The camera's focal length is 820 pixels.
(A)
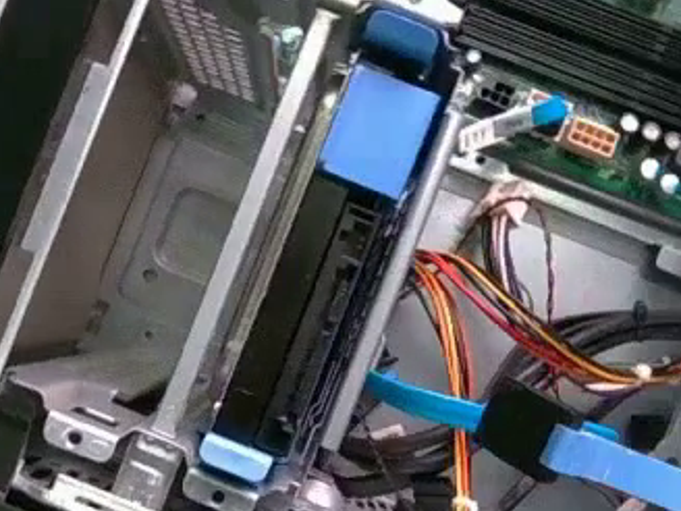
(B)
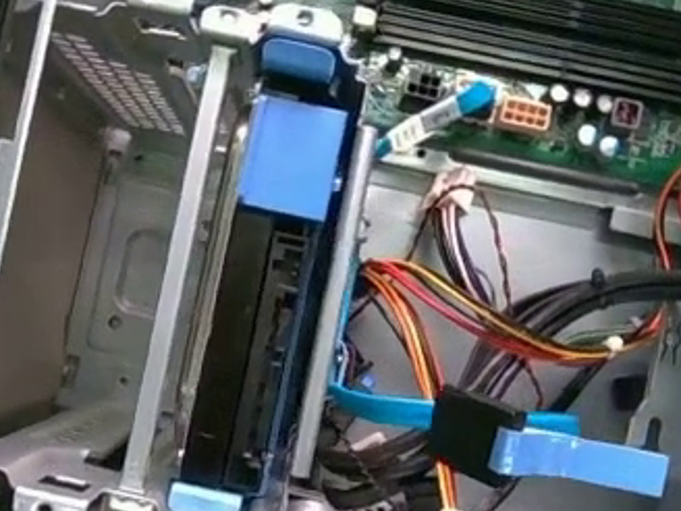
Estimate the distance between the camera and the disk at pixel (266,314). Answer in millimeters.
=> 194 mm
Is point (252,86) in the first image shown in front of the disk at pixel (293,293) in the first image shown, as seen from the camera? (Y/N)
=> N
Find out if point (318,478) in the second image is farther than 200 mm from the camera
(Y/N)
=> Y
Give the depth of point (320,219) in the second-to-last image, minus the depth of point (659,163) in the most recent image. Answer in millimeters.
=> -145 mm
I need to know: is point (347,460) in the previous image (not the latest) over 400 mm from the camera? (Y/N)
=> N
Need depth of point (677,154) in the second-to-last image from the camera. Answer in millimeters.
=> 334 mm
